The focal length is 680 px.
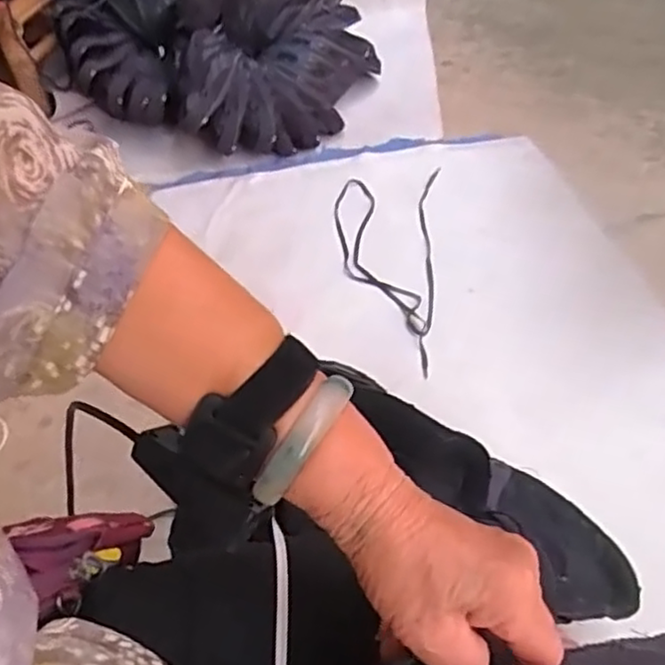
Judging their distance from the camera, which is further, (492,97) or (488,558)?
(492,97)

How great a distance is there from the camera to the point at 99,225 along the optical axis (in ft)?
0.899

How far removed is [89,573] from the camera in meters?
0.383

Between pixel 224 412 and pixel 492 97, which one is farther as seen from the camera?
pixel 492 97

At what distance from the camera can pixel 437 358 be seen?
3.510ft

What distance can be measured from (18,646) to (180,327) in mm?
130

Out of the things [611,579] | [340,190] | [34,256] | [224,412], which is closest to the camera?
[34,256]

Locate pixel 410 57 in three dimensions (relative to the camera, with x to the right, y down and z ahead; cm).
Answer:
(18.5, -64.8, 168.2)

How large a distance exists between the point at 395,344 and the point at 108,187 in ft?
2.732

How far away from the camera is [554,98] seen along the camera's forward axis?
5.144ft

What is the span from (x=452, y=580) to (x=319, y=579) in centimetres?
14.6

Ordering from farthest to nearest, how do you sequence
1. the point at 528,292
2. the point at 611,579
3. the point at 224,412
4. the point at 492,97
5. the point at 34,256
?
the point at 492,97
the point at 528,292
the point at 611,579
the point at 224,412
the point at 34,256

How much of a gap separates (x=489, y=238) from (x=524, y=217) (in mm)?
74

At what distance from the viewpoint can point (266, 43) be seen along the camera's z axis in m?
1.492

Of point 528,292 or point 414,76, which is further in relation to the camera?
point 414,76

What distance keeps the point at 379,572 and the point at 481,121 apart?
136.4 centimetres

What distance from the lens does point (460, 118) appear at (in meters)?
1.537

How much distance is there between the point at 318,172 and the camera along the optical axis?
1.374 metres

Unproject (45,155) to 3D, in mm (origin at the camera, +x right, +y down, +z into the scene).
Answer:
(-110, -67, 268)

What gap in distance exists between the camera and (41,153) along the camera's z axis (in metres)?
0.267

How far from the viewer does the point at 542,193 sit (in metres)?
1.268

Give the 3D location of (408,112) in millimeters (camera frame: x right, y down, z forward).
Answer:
(161, -461, 1490)

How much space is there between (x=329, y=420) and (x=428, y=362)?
0.780m
